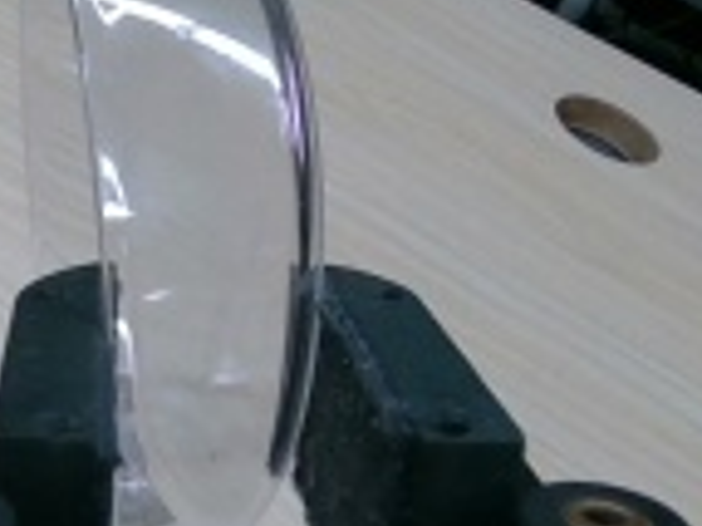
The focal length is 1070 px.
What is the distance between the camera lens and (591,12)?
5.913ft

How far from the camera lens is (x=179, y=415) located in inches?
3.44

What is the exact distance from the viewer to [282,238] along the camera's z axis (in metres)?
0.089

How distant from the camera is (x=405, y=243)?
15.64 inches

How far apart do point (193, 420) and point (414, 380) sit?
0.018 metres

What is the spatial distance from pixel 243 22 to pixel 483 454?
0.134 ft

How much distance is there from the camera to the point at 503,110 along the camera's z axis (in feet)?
1.631

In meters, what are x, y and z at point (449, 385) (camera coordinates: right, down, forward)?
(0.007, 0.010, 0.087)

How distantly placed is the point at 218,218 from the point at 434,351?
0.021 meters

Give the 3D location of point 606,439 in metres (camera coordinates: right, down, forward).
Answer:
(0.078, 0.056, 0.363)

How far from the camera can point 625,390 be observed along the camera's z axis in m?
0.385

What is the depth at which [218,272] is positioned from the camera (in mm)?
87

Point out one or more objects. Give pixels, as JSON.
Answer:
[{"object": "clear lid", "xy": [179, 189]}]

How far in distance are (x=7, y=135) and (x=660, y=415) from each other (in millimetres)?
239

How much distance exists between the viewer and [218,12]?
0.301ft
